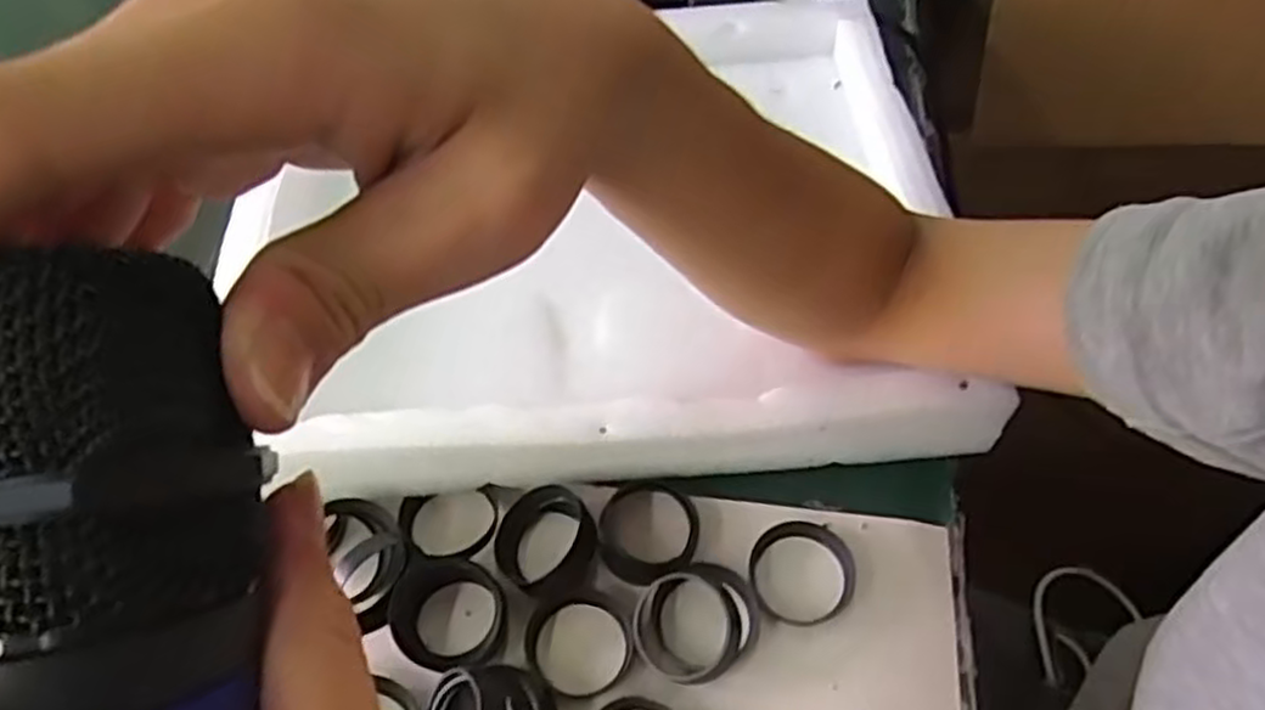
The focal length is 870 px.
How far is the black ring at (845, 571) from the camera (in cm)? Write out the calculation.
Opposite edges: (748, 573), (856, 573)
True size ≈ 4.6 cm
Size in pixels = 856 - 748 = 108 px
Depth = focal length · true size / size in pixels = 870 · 4.6 / 108 = 37.1 cm
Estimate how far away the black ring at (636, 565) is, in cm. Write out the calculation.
Opposite edges: (648, 481), (648, 585)
True size ≈ 4.6 cm
Size in pixels = 585 - 481 = 104 px
Depth = focal length · true size / size in pixels = 870 · 4.6 / 104 = 38.5 cm
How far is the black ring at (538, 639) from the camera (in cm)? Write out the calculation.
Opposite edges: (523, 644), (634, 644)
True size ≈ 4.6 cm
Size in pixels = 634 - 523 = 111 px
Depth = focal length · true size / size in pixels = 870 · 4.6 / 111 = 36.1 cm
